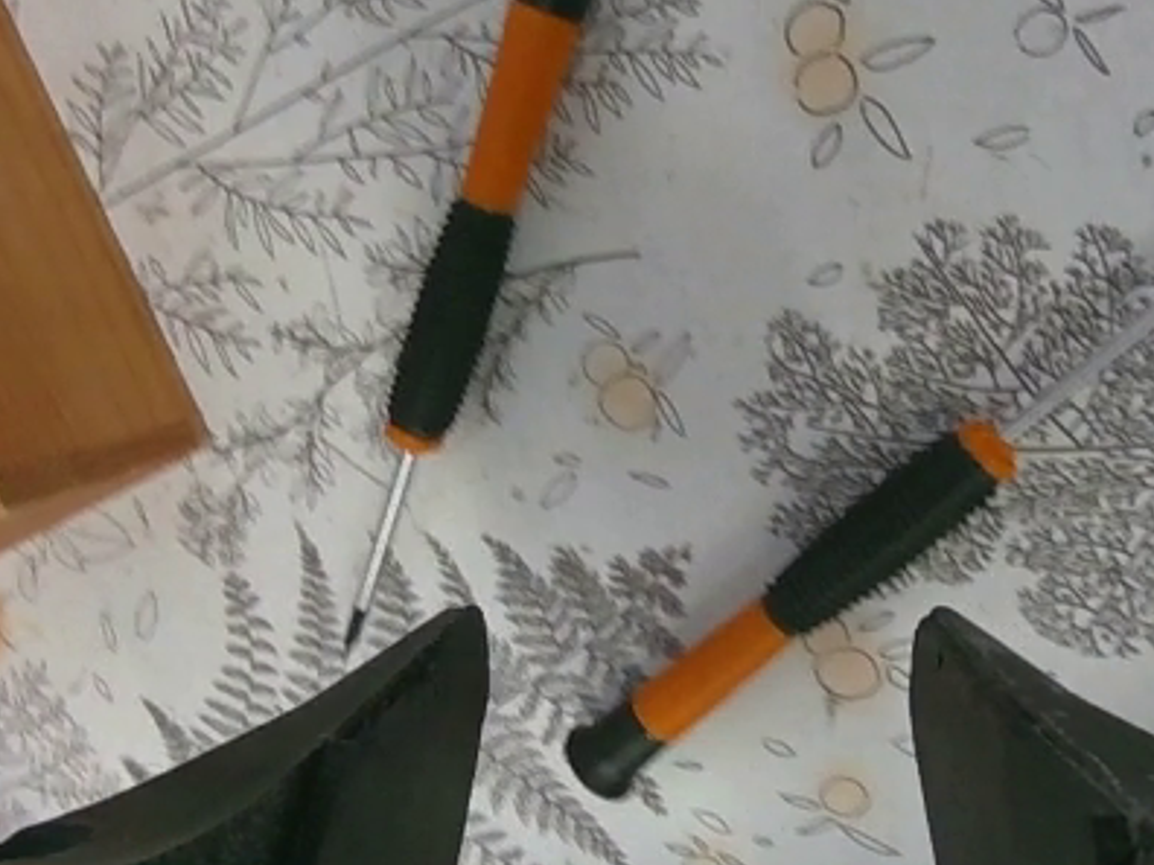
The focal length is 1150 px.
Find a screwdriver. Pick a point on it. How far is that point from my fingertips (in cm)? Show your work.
Where the fingertips would meet: pixel (695, 639), depth ≈ 14.9 cm
Screwdriver: pixel (954, 476), depth ≈ 17.2 cm
Forward = object depth - fingertip depth = 17.2 - 14.9 = 2.3 cm
Right of the fingertips ≈ 3.9 cm
Down from the fingertips ≈ -2.2 cm
Distance = sqrt(forward^2 + right^2 + down^2) = sqrt(2.3^2 + 3.9^2 + (-2.2)^2) = 5.0 cm
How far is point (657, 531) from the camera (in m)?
0.20
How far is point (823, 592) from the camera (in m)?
0.18
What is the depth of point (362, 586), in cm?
22.5
